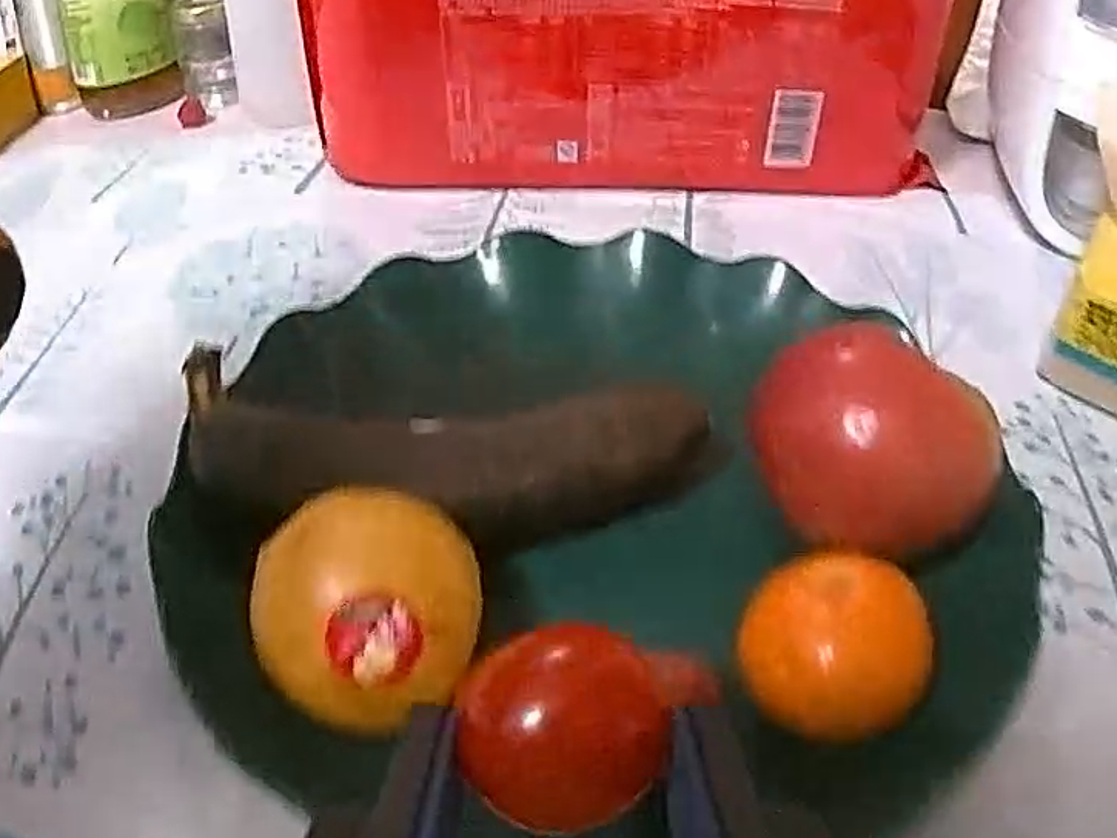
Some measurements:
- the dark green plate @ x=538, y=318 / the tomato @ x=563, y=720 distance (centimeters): 22.9
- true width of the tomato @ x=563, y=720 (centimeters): 2.7
